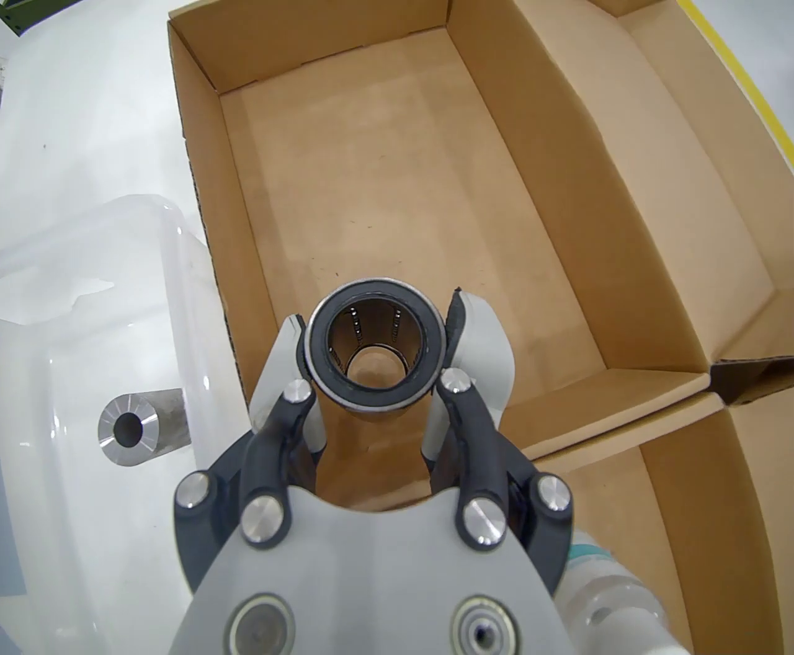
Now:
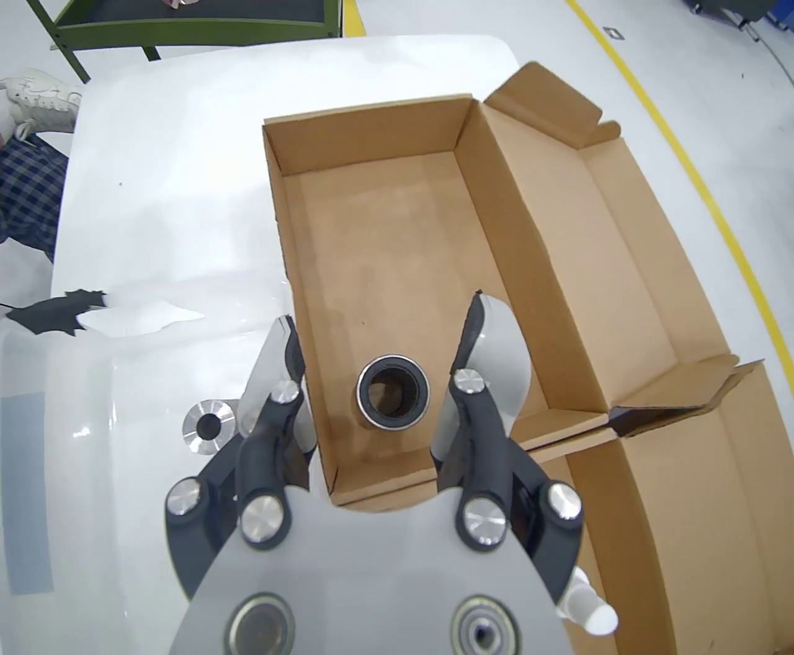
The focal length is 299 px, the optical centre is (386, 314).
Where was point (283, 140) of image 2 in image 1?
[203, 41]
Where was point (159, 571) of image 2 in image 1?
[127, 590]
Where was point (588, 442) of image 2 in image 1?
[682, 418]
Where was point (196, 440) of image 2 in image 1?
[115, 448]
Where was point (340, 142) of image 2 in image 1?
[283, 31]
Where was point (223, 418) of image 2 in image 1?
[144, 418]
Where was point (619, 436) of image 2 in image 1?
[726, 405]
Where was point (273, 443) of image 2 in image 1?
on the gripper
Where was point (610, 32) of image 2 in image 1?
out of view
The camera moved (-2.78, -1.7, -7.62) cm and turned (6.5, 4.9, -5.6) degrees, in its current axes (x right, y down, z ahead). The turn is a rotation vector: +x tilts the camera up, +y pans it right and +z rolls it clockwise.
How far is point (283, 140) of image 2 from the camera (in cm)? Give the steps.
Match in image 1: (203, 41)
Lens distortion: too large to triangulate
Depth ≈ 27.9 cm
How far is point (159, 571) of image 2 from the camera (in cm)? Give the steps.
Match in image 1: (127, 590)
Lens distortion: too large to triangulate
Depth ≈ 22.0 cm
